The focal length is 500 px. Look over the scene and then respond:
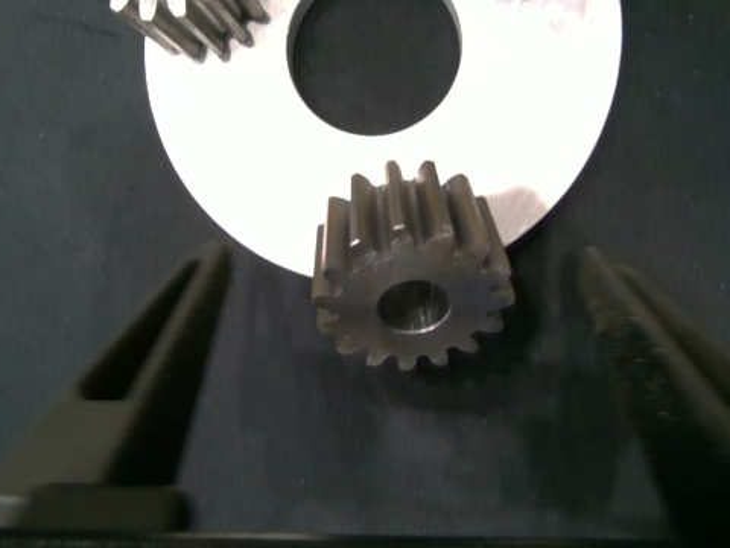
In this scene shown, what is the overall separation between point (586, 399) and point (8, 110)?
208mm

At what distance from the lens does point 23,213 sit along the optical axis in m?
0.162

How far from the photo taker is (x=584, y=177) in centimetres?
14.7

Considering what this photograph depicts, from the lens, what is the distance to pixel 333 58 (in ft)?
0.489

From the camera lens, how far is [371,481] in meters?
0.160

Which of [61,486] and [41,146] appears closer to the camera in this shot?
[61,486]

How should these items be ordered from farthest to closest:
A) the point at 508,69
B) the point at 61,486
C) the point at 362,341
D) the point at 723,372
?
1. the point at 508,69
2. the point at 362,341
3. the point at 723,372
4. the point at 61,486

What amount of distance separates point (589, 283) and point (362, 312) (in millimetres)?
59

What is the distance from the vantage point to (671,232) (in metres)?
0.147

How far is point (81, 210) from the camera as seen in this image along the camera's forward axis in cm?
16.0

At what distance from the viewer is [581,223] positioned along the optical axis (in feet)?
0.487

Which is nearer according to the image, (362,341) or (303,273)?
(362,341)

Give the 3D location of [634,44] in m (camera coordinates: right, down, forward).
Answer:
(0.079, -0.067, 0.143)

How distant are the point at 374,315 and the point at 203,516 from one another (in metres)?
0.108

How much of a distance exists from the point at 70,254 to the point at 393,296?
0.114 m

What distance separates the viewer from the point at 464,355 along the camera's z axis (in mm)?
155

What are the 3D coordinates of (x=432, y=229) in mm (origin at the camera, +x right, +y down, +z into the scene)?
(14, -9, 102)
